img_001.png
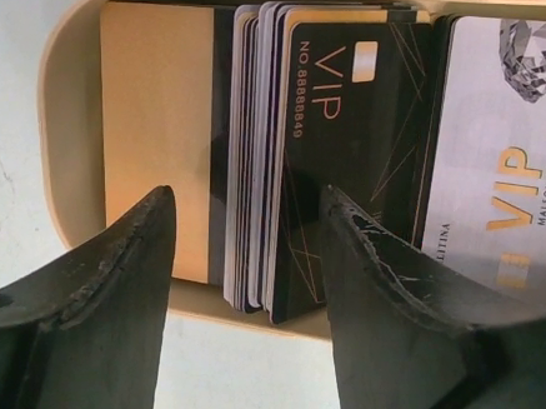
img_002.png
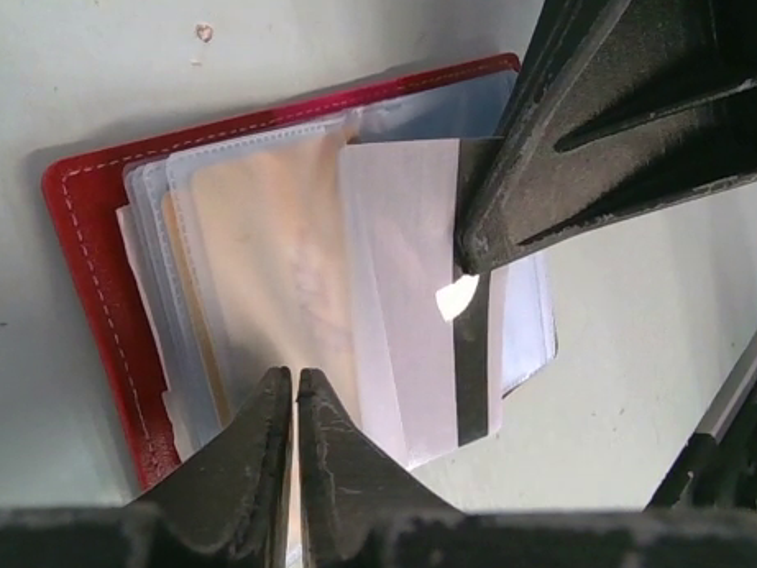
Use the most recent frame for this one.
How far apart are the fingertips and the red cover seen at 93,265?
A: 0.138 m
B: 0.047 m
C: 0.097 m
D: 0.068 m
B
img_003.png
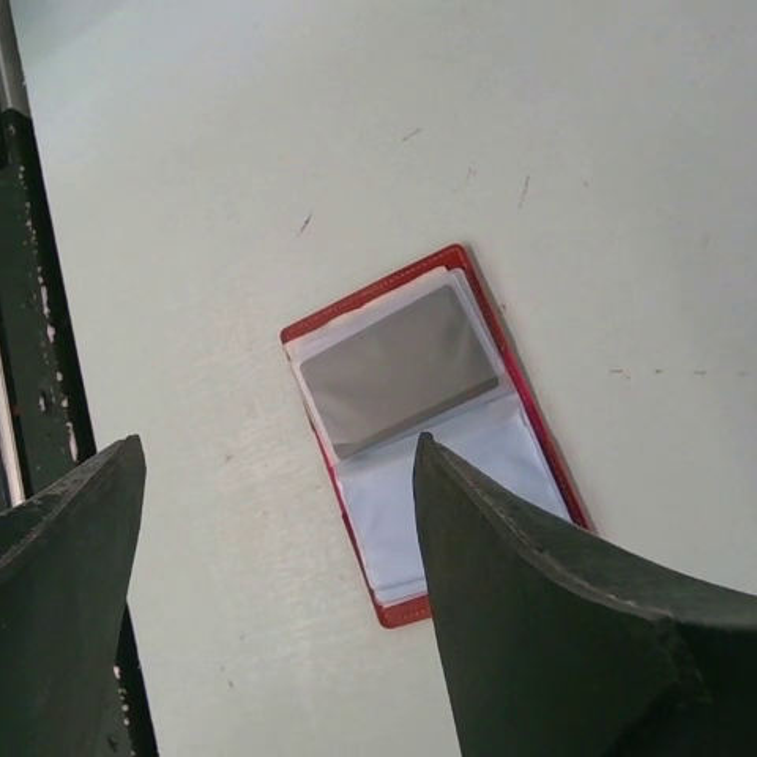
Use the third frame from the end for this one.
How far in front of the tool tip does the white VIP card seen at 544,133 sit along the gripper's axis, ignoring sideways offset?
0.014 m.
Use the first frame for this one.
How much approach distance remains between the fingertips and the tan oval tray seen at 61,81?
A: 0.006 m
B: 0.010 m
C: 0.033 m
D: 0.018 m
C
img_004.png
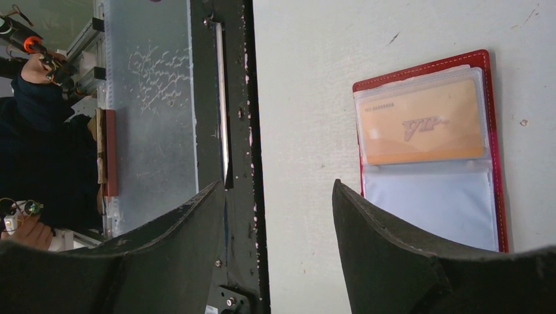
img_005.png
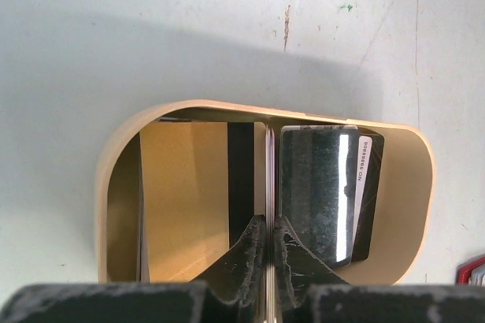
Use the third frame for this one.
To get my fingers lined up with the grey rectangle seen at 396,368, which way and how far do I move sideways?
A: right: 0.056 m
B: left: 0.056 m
A
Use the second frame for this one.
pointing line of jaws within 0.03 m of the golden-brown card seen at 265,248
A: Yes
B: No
A
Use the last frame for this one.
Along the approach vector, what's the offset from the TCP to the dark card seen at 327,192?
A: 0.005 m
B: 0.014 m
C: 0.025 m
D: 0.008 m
C
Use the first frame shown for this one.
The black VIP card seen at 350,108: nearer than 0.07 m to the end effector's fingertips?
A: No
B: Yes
B
